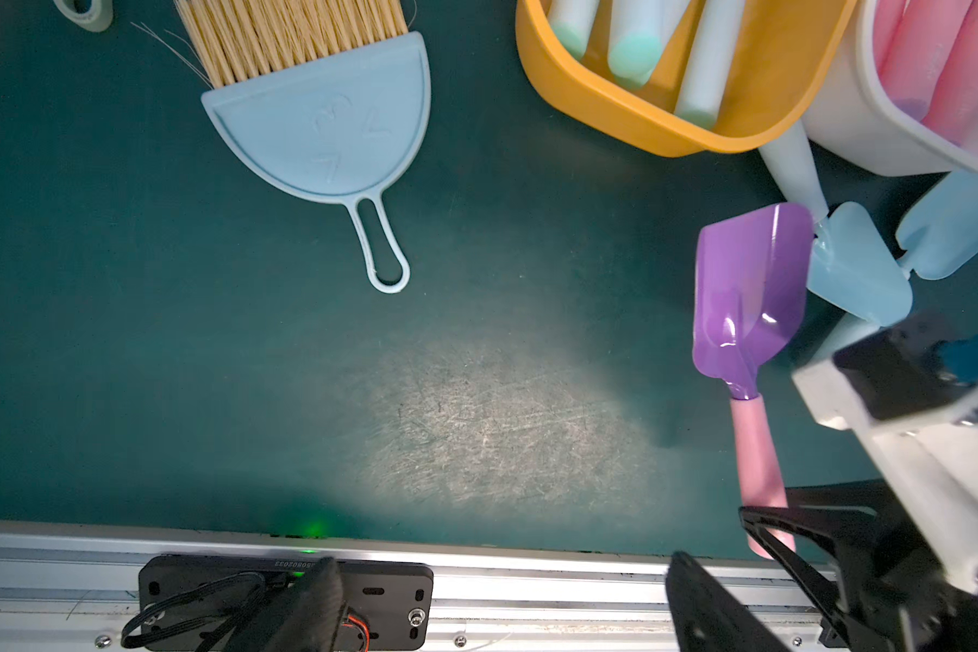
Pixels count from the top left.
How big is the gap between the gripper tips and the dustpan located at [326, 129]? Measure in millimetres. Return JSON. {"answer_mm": 223}
